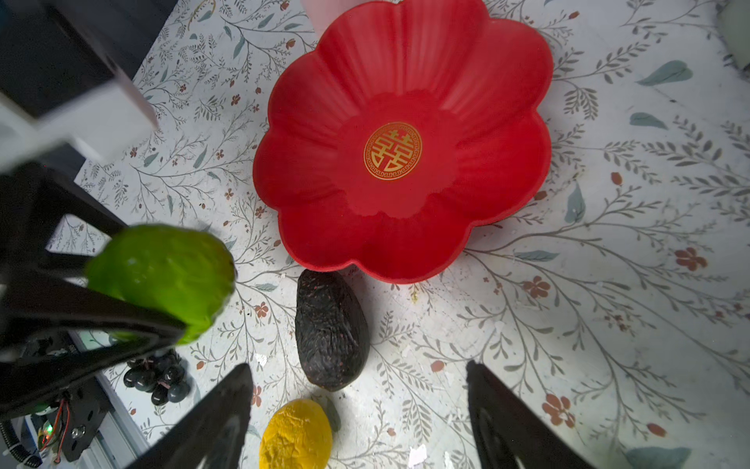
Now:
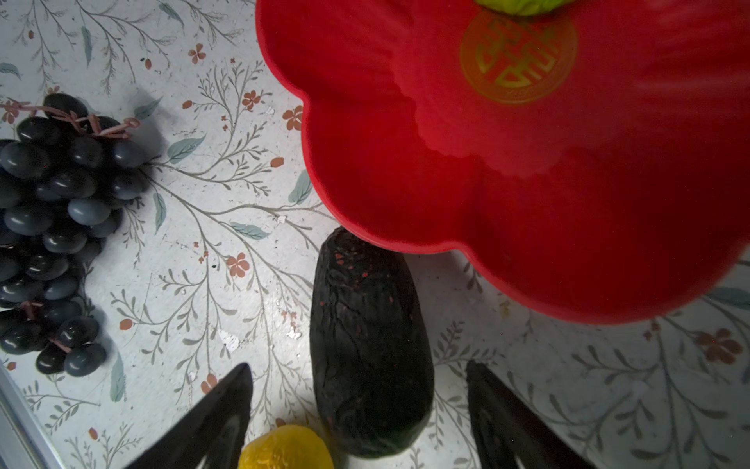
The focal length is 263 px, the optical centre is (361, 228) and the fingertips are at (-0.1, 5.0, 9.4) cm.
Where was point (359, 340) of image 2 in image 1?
[314, 320]
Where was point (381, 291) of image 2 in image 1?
[324, 293]
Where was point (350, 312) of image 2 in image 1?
[309, 307]
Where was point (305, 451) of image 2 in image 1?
[305, 406]
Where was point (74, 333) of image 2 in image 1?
[172, 375]
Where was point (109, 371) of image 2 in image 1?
[192, 399]
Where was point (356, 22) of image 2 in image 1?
[305, 159]
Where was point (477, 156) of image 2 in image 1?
[381, 212]
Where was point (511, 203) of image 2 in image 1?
[399, 233]
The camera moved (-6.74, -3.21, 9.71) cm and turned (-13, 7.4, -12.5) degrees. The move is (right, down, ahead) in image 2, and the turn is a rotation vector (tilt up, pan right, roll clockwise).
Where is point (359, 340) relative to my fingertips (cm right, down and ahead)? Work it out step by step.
Same point in image 1: (314, 320)
Lens distortion: small
Without the rotation = (314, 320) rotated by (13, -7.4, 12.5) degrees = (269, 244)
Shift in y = 244 - 340 = -96 px
Pixels from centre = 244 - 228 = 16 px
Depth = (focal length * move down - pixels from centre * move ahead) / shift = (263 * (-3.21) - 16 * 9.71) / (-96) = (-844.23 - 155.36) / (-96) = -999.59 / (-96) = 10.4 cm
Right of the camera ≈ -0.1 cm
Down from the camera ≈ 4.2 cm
From the fingertips = (right, down, depth) - fingertips = (-0.1, 4.2, 10.4) - (-0.1, 5.0, 9.4) = (0.0, -0.8, 1.0) cm
Between the fingers? maybe
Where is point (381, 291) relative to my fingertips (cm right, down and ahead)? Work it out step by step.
Same point in image 1: (324, 293)
Lens distortion: small
Without the rotation = (324, 293) rotated by (13, -7.4, 12.5) degrees = (283, 220)
Shift in x = 283 - 381 = -98 px
Pixels from centre = 283 - 361 = -78 px
Depth = (focal length * move right - pixels from centre * move ahead) / shift = (263 * (-6.74) - (-78) * 9.71) / (-98) = (-1772.62 - (-757.38)) / (-98) = -1015.24 / (-98) = 10.4 cm
Right of the camera ≈ 0.8 cm
Down from the camera ≈ 2.3 cm
From the fingertips = (right, down, depth) - fingertips = (0.8, 2.3, 10.4) - (-0.1, 5.0, 9.4) = (0.9, -2.7, 1.0) cm
Between the fingers? no
